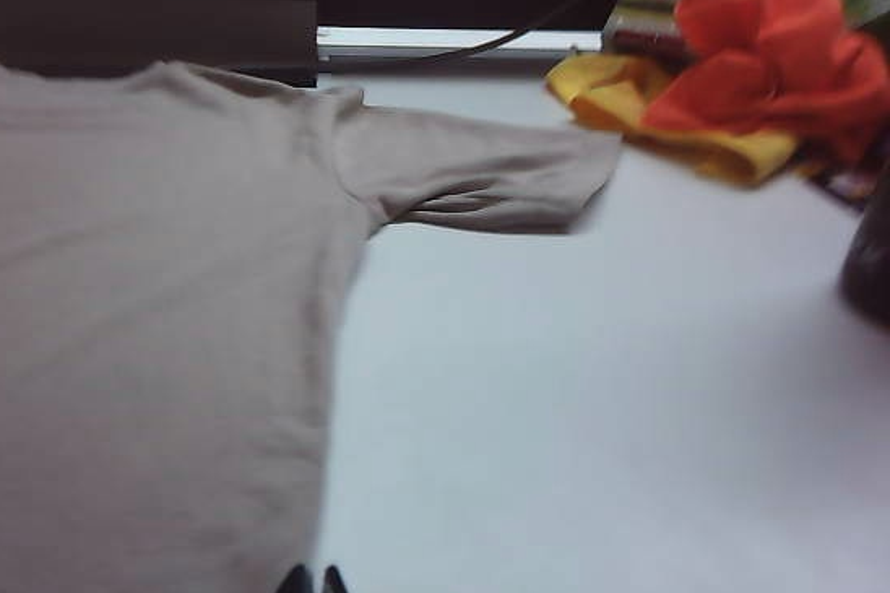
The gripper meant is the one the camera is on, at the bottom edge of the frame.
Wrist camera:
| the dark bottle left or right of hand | Right. |
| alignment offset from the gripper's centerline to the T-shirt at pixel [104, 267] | 14.8cm to the left and 11.7cm down. |
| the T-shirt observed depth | 40.7cm. |
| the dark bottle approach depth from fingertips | 27.6cm. |
